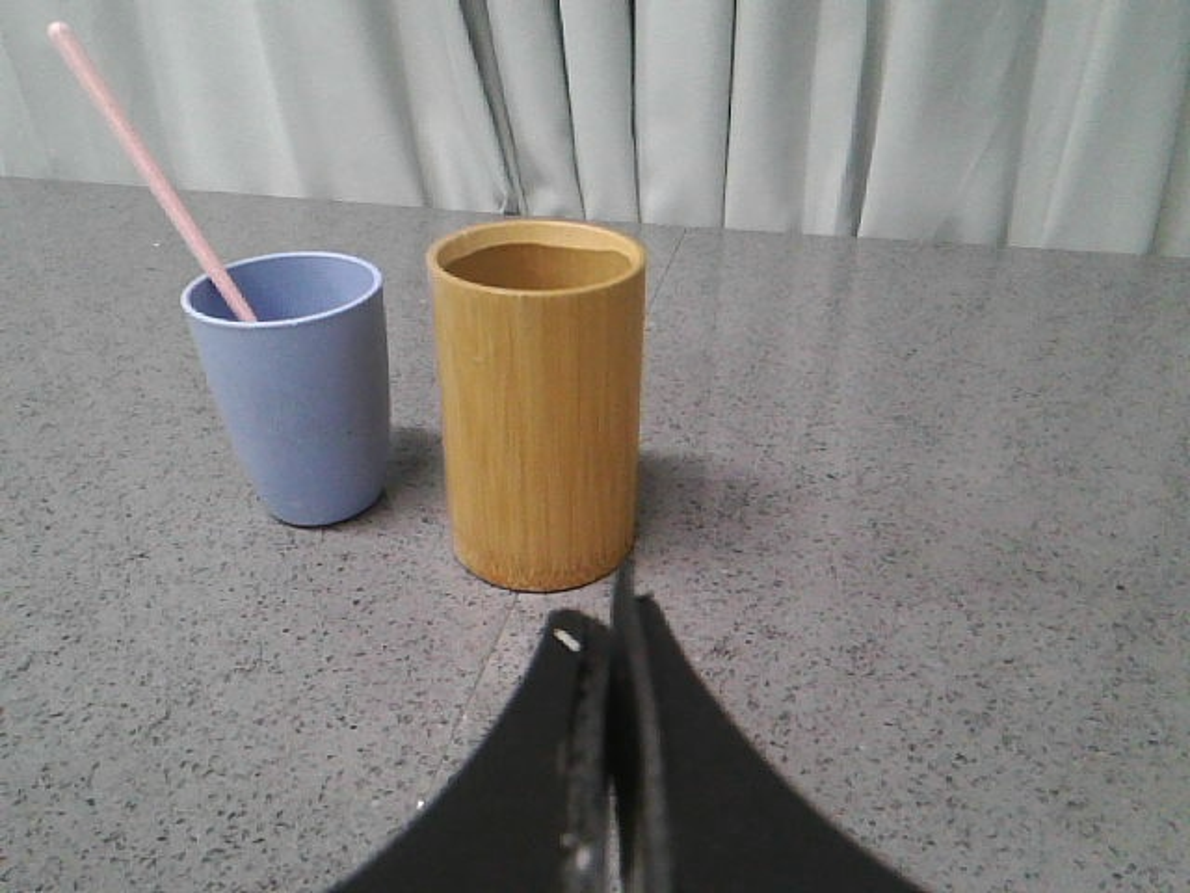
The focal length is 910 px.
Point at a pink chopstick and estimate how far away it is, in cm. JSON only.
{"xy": [151, 168], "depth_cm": 36.8}
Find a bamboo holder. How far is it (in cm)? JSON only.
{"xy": [536, 428], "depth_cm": 33.2}
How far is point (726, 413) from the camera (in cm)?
50.0
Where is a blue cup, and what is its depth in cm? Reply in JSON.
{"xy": [290, 389], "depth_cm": 36.4}
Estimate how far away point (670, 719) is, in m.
0.085
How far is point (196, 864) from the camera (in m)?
0.271
